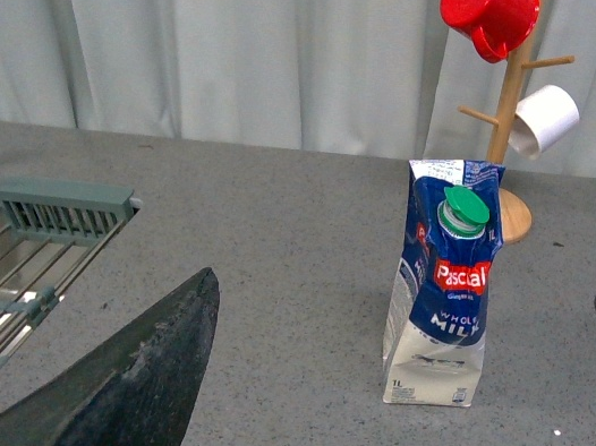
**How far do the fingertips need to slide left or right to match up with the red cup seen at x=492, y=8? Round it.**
11cm to the right

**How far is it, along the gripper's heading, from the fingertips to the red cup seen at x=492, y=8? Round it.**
36cm

